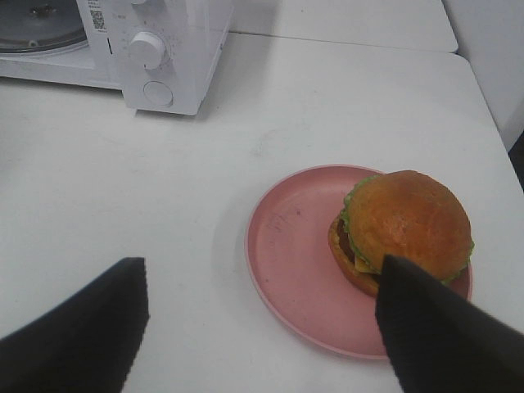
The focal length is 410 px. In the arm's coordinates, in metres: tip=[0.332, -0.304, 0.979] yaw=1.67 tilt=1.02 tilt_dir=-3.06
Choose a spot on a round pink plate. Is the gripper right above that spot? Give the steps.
Round pink plate: at (295, 237)
Going straight down, the gripper lands: below the picture
Error right in the picture ≈ 0.050 m
Error up in the picture ≈ 0.160 m
Picture right, in the arm's axes = (cos(yaw), sin(yaw)) = (cos(1.67), sin(1.67)) = (-0.099, 0.995)
Picture up, in the arm's axes = (-sin(yaw), cos(yaw)) = (-0.995, -0.099)
Move = error right × picture right + error up × picture up = 0.050 × (-0.099, 0.995) + 0.160 × (-0.995, -0.099) = (-0.164, 0.034) m
Goal = tip + move = (0.332, -0.304) + (-0.164, 0.034) = (0.168, -0.270) m
Distance to move = √((-0.164)² + 0.034²) = 0.167 m
Lined up (within 0.02 m)? 0.167 ≥ 0.02, so no
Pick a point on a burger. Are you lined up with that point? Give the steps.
Burger: at (405, 225)
Going straight down, the gripper lands: below the picture
Error right in the picture ≈ 0.125 m
Error up in the picture ≈ 0.121 m
Picture right, in the arm's axes = (cos(yaw), sin(yaw)) = (cos(1.67), sin(1.67)) = (-0.099, 0.995)
Picture up, in the arm's axes = (-sin(yaw), cos(yaw)) = (-0.995, -0.099)
Move = error right × picture right + error up × picture up = 0.125 × (-0.099, 0.995) + 0.121 × (-0.995, -0.099) = (-0.133, 0.112) m
Goal = tip + move = (0.332, -0.304) + (-0.133, 0.112) = (0.199, -0.192) m
Distance to move = √((-0.133)² + 0.112²) = 0.174 m
Lined up (within 0.02 m)? 0.174 ≥ 0.02, so no
